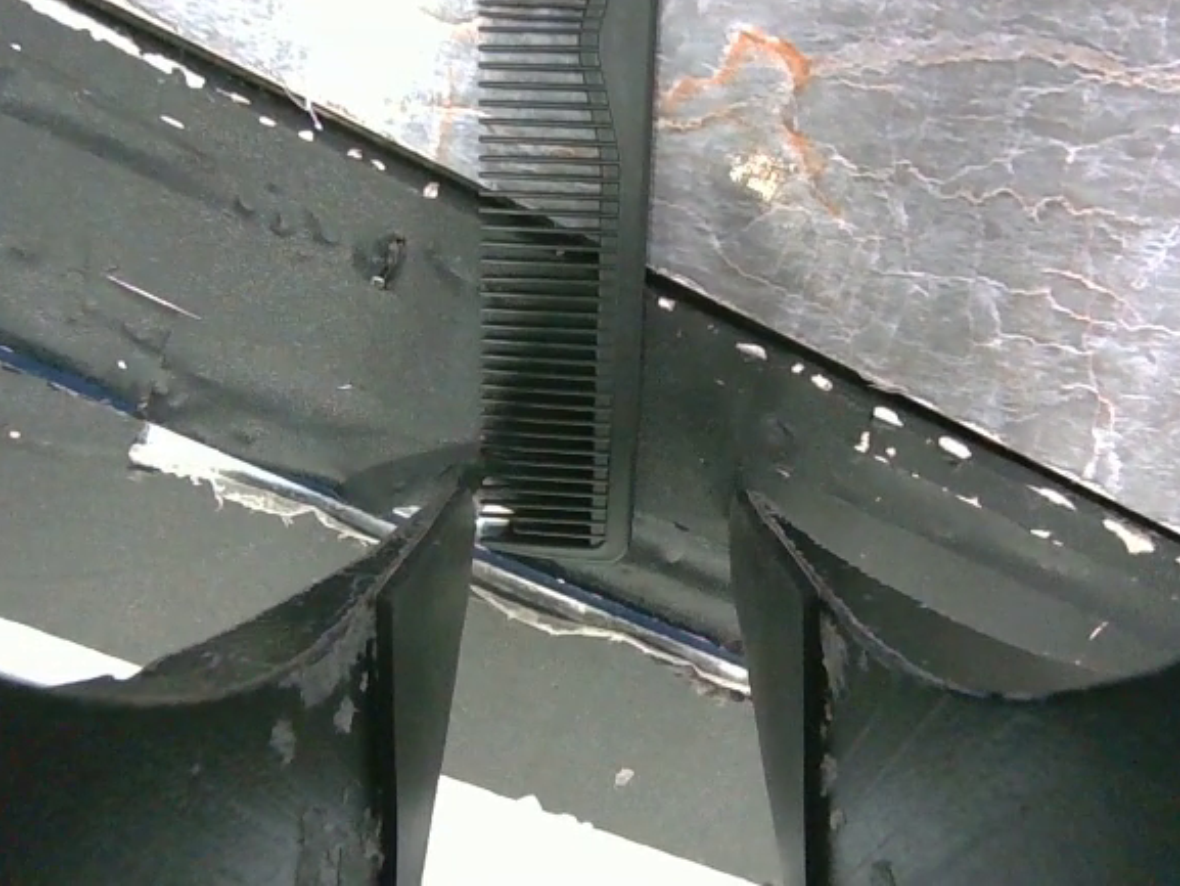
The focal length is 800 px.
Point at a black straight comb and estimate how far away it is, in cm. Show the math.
Pixel: (567, 21)
Opposite edges: (484, 226), (644, 233)
Apparent size = sqrt((644 - 484)^2 + (233 - 226)^2) = 160 px
True size ≈ 2.7 cm
Distance from the camera = focal length * true size / apparent size = 800 * 2.7 / 160 = 13.5 cm
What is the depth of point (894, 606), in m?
0.091
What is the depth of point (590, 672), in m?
0.162
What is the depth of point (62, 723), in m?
0.042
